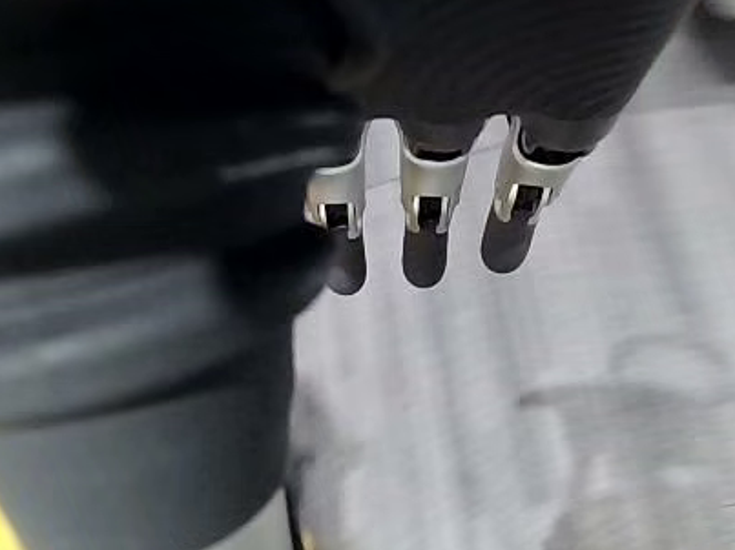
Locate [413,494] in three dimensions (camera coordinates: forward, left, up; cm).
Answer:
(57.2, -4.8, -23.6)

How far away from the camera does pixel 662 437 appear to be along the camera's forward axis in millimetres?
522

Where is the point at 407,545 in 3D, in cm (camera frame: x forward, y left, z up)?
(55.3, -4.1, -28.3)

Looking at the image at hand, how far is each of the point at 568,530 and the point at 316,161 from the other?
0.56m

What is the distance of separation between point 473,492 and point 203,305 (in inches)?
22.07

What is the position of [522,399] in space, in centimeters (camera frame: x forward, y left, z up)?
(57.8, -16.6, -13.5)

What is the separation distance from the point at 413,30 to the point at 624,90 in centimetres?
3.8

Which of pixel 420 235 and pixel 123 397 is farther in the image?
pixel 420 235

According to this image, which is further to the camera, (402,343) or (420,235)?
(402,343)

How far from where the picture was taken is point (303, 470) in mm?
623

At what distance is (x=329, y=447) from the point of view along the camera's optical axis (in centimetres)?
62.5

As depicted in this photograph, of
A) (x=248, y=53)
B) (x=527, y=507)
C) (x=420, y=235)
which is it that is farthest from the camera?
(x=527, y=507)

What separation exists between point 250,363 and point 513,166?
0.09 m

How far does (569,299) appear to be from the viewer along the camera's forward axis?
60.7 centimetres

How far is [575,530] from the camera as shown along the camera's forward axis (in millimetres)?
511

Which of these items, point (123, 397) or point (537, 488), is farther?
point (537, 488)

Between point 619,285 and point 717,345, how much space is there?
4.43 inches

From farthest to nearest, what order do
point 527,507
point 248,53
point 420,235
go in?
point 527,507 → point 420,235 → point 248,53

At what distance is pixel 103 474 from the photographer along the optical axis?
5.6 cm

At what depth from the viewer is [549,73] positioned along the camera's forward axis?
0.241 ft

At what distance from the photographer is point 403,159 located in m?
0.14

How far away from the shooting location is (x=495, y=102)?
0.08 m
